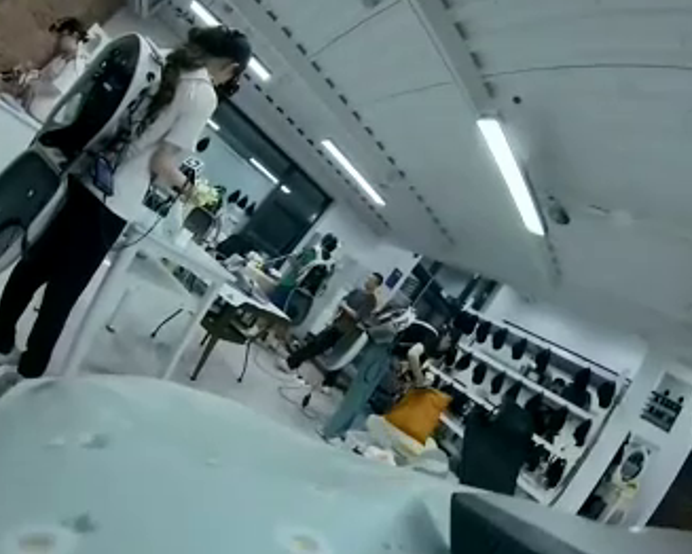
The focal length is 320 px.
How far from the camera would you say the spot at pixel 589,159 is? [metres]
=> approximately 1.893 metres
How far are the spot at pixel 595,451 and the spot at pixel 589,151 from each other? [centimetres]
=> approximately 271.2 centimetres
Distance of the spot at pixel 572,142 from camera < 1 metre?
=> no
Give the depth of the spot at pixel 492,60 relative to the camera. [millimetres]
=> approximately 1898 millimetres
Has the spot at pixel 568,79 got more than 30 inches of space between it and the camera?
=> yes
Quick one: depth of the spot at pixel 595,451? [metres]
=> approximately 2.110 metres
